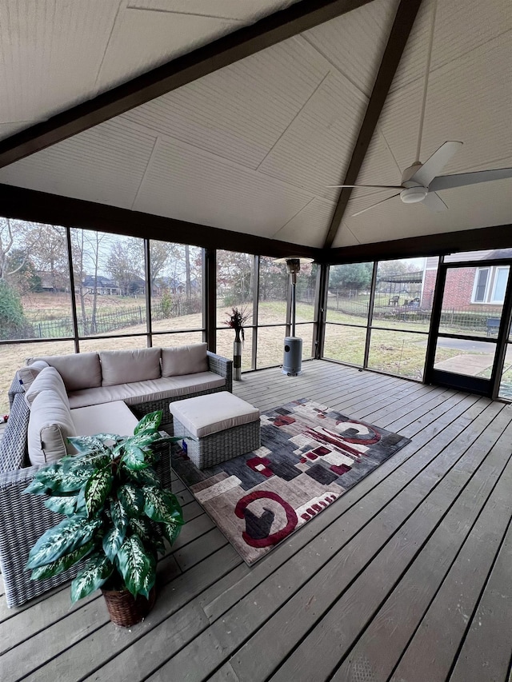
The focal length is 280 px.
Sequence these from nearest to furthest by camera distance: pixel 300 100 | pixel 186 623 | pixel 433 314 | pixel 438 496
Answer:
pixel 186 623
pixel 438 496
pixel 300 100
pixel 433 314

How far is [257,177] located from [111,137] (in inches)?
72.4

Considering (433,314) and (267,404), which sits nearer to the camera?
(267,404)

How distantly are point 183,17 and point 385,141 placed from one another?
9.26 feet

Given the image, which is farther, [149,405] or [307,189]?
[307,189]

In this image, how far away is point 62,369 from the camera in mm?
3223

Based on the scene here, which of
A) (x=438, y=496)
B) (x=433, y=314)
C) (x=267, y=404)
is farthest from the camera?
(x=433, y=314)

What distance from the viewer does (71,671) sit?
1.23 metres

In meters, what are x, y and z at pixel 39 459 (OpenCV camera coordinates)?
(-1.17, 0.64, 1.51)

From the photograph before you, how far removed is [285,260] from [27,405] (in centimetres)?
428

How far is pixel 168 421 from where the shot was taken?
3.35m

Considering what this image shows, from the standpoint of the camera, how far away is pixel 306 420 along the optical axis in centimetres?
371

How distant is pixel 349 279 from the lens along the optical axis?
6.40m

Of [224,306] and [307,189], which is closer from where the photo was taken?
[307,189]

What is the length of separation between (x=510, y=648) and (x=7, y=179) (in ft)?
17.7

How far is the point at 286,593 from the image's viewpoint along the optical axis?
5.19 feet

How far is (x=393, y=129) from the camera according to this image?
3.42 meters

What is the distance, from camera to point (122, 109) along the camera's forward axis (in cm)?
230

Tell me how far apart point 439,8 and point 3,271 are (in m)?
4.95

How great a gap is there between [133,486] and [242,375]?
14.4 feet

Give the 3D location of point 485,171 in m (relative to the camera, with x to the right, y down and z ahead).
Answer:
(1.78, -1.32, 2.17)

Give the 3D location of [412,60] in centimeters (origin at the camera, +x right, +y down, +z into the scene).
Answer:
(154, -276, 275)

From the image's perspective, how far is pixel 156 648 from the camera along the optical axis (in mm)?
1320
